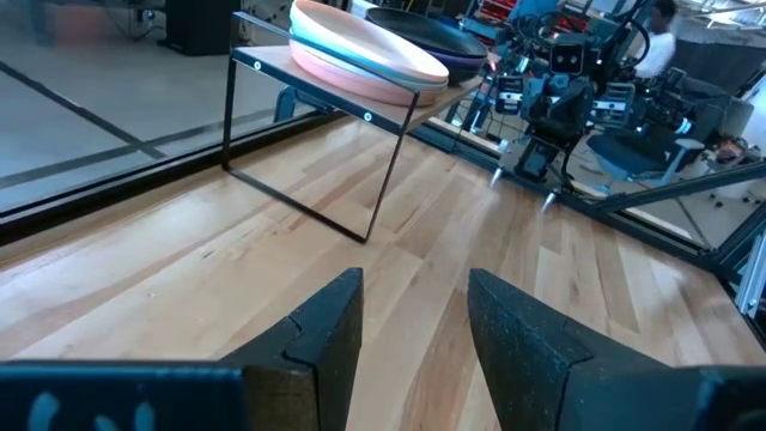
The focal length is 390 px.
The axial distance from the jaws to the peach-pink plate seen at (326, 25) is 29.6 cm.
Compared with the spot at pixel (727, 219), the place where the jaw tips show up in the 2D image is lower.
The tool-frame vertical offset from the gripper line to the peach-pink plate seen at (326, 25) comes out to 10.1 cm up.
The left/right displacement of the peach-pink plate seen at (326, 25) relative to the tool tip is 6.6 cm left.
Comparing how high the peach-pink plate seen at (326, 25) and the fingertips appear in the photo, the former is higher.
